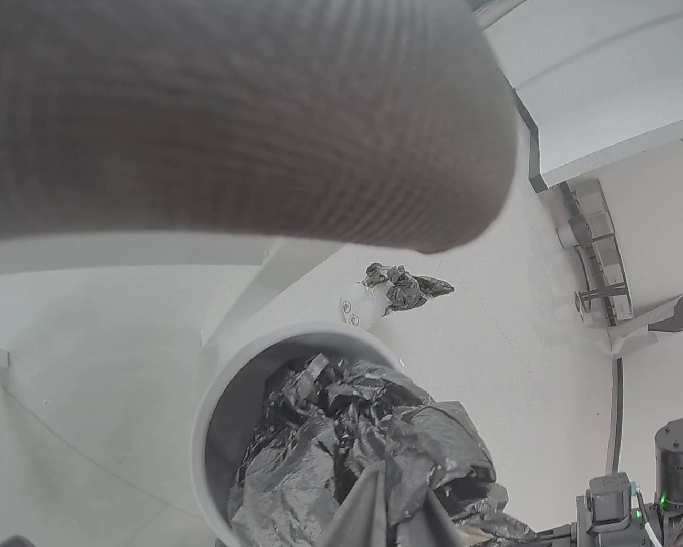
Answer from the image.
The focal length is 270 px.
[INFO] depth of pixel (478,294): 83 centimetres
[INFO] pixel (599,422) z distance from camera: 156 centimetres
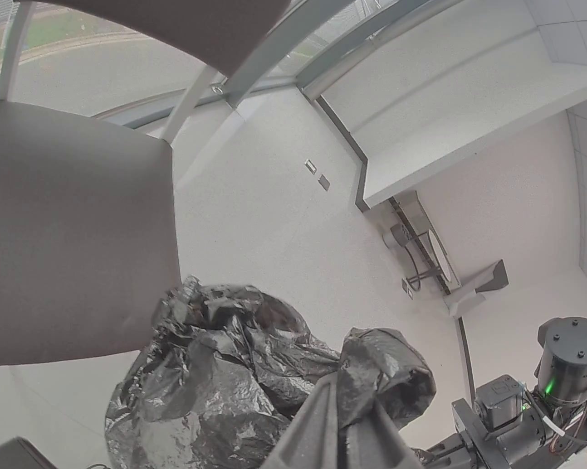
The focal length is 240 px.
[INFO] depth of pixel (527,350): 217 centimetres
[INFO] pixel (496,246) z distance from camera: 273 centimetres
